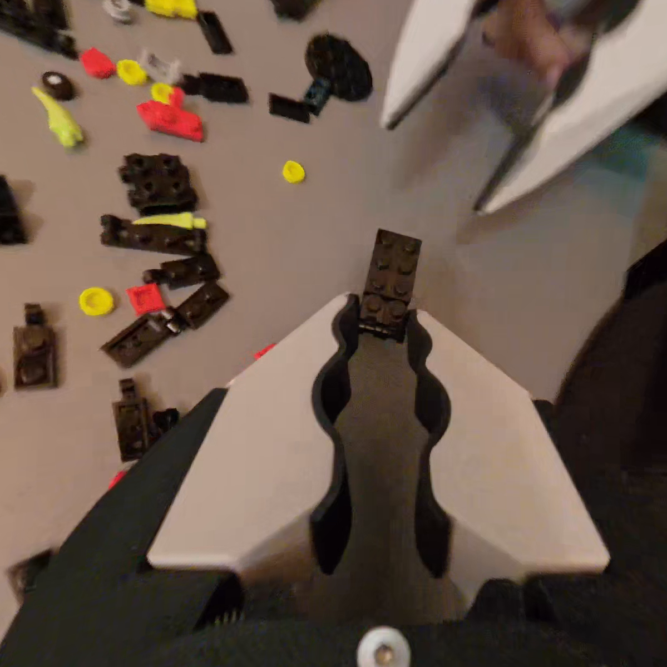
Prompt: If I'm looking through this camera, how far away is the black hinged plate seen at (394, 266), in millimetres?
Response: Around 154 millimetres.

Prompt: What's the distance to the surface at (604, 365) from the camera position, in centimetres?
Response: It's roughly 20.7 centimetres from the lens.

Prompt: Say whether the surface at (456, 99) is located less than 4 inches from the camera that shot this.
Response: nope

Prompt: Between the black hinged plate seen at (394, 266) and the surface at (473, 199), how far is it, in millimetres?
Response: I get 97 millimetres.

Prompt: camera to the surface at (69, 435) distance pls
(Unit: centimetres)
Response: About 12.4 centimetres.

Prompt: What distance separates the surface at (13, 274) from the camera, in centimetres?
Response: Depth: 13.1 centimetres.

